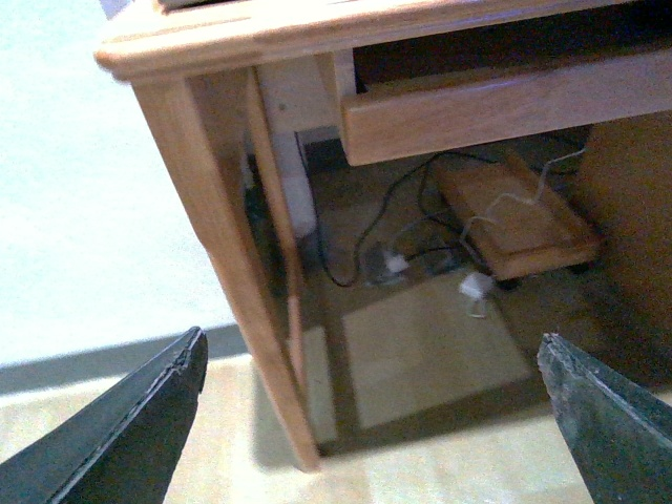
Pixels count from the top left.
[request] Could you check which is nearer to the camera, point [410, 326] or point [266, 120]?
[reply] Point [266, 120]
[request] Could you check which is nearer to the camera, point [553, 114] or point [571, 390]?
[reply] Point [571, 390]
[request] Could you check which is nearer to the camera, point [300, 204] or point [149, 400]?
[reply] Point [149, 400]
[request] Estimate depth: point [558, 375].
[reply] 92 millimetres
